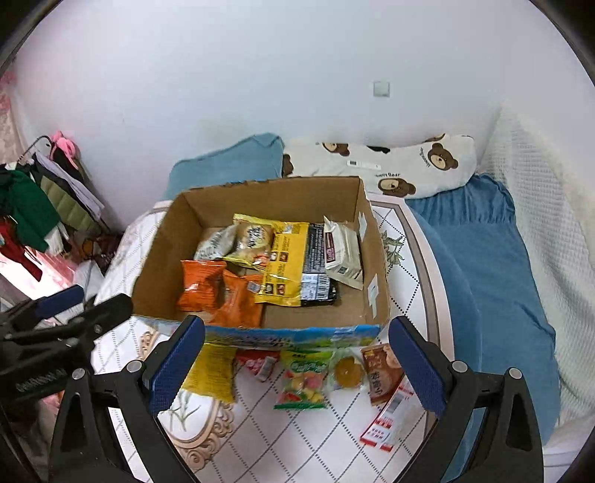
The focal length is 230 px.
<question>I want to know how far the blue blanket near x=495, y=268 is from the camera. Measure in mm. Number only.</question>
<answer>634</answer>
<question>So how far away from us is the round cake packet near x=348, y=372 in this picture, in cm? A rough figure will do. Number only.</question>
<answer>28</answer>
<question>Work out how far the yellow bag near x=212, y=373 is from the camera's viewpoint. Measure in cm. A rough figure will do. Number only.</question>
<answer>29</answer>
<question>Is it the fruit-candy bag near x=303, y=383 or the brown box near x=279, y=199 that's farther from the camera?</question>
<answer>brown box</answer>
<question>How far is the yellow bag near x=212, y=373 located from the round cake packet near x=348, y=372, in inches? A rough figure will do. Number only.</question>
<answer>8</answer>
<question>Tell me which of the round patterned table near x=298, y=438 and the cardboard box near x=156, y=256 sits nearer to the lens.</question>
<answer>round patterned table</answer>
